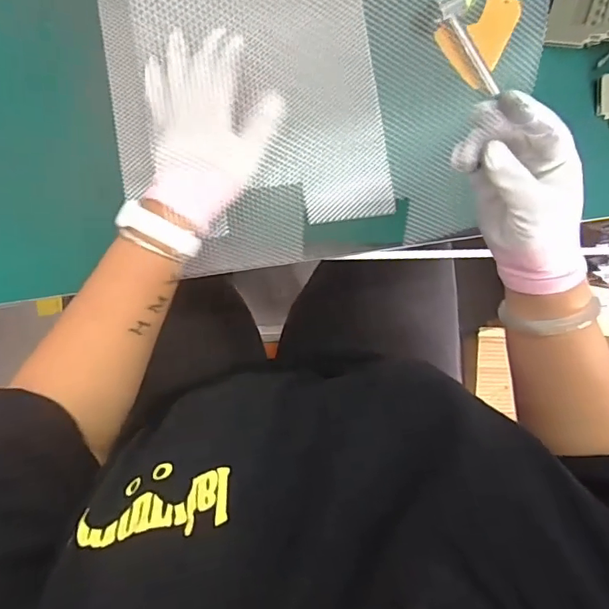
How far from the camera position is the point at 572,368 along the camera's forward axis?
41.2cm

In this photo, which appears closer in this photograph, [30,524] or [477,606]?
[477,606]

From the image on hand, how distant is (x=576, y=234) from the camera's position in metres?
0.359

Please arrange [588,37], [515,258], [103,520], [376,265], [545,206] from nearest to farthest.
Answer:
[103,520] < [545,206] < [515,258] < [588,37] < [376,265]

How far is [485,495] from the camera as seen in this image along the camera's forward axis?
26.5 centimetres

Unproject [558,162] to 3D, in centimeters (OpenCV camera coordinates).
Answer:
(17.3, -9.8, 32.6)

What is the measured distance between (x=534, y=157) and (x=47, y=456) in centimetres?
37.7

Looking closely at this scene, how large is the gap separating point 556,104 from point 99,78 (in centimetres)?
50.4

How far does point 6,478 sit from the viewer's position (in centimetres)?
28.9

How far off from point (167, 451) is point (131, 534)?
0.052 meters

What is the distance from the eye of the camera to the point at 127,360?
0.374 meters

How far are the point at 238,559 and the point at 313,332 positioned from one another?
440 mm

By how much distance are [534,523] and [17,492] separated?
0.911 feet

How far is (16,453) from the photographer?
0.302 m

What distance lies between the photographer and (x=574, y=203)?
13.76 inches

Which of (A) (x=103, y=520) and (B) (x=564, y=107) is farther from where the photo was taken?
(B) (x=564, y=107)

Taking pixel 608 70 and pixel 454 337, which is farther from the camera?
pixel 454 337

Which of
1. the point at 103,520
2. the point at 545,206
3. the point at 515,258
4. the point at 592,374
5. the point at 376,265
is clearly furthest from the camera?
the point at 376,265

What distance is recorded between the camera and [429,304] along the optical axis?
656 mm

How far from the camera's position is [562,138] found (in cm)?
31.7

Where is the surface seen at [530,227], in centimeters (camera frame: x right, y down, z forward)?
(15.6, -5.4, 33.4)

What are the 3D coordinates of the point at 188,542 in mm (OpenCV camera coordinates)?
(-54, 109, 237)

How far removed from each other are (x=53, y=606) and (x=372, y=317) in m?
0.484
